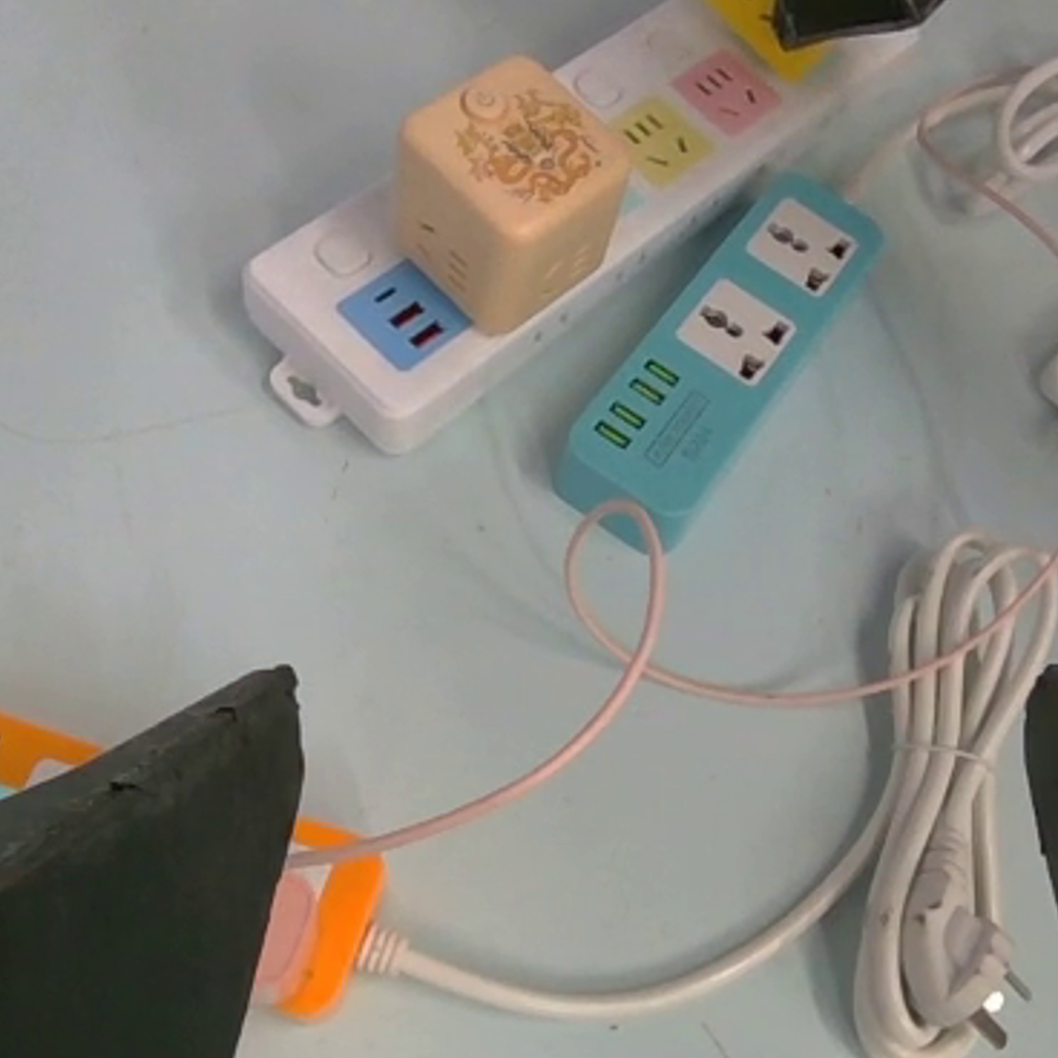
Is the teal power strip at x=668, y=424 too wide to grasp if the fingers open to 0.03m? yes
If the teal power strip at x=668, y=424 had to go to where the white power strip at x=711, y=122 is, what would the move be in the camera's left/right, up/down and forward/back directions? 0.016m to the right, 0.123m up, 0.062m forward
